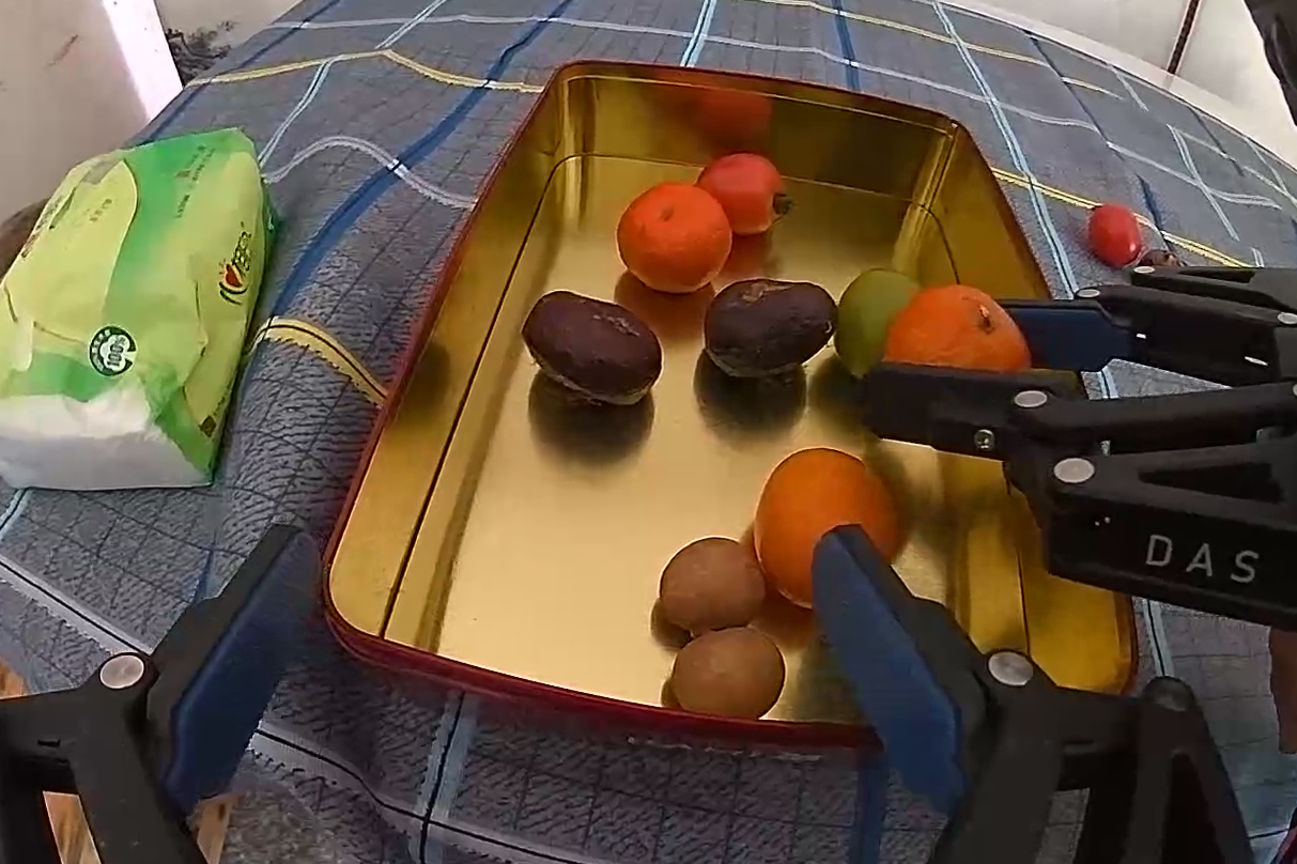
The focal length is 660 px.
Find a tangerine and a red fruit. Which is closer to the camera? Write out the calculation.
Tangerine: pixel (675, 234), depth ≈ 21.3 cm
Red fruit: pixel (745, 185), depth ≈ 23.5 cm
Depths: 21.3 < 23.5
Answer: tangerine
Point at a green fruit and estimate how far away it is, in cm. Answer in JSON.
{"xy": [877, 292], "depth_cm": 18.6}
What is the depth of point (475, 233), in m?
0.18
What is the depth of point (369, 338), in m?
0.20
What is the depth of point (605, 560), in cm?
16.9
